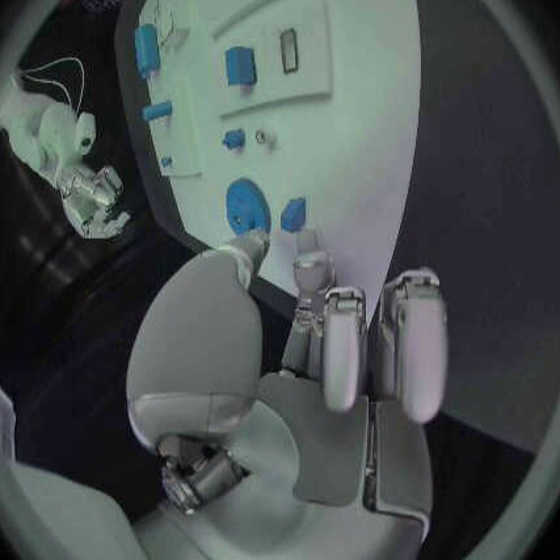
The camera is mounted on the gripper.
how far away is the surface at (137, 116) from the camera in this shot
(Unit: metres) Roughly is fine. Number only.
0.26
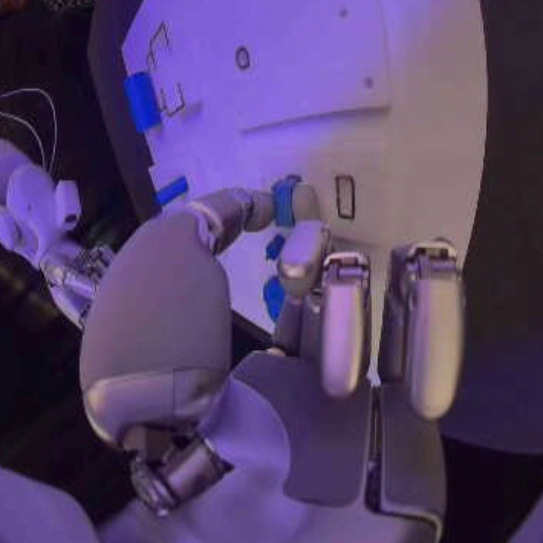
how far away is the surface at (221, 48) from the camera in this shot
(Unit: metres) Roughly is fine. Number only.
0.11
